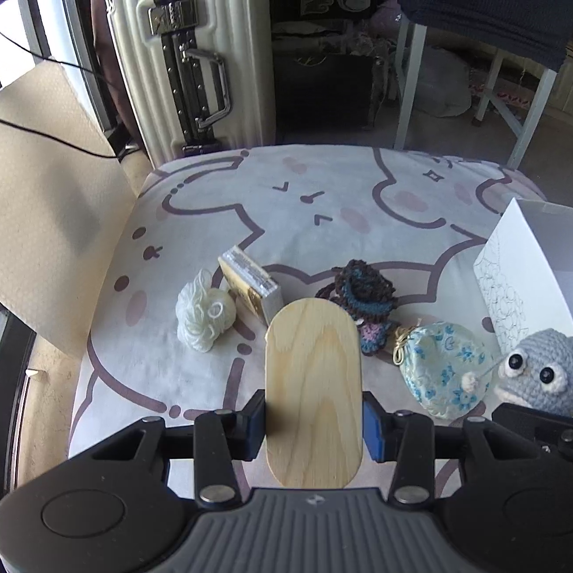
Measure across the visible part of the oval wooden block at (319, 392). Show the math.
Actual size: about 4.2 cm
Opposite edges: (265, 394), (362, 392)
Size in the image = sqrt((362 - 265)^2 + (394 - 392)^2) = 97 px
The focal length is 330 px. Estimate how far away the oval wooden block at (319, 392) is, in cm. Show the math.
Distance = focal length * actual size / size in the image = 330 * 4.2 / 97 = 14.3 cm
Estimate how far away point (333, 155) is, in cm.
47.0
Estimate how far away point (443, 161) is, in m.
0.49
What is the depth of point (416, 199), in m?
0.44
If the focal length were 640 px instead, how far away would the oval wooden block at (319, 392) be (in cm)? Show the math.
Distance = focal length * actual size / size in the image = 640 * 4.2 / 97 = 27.7 cm
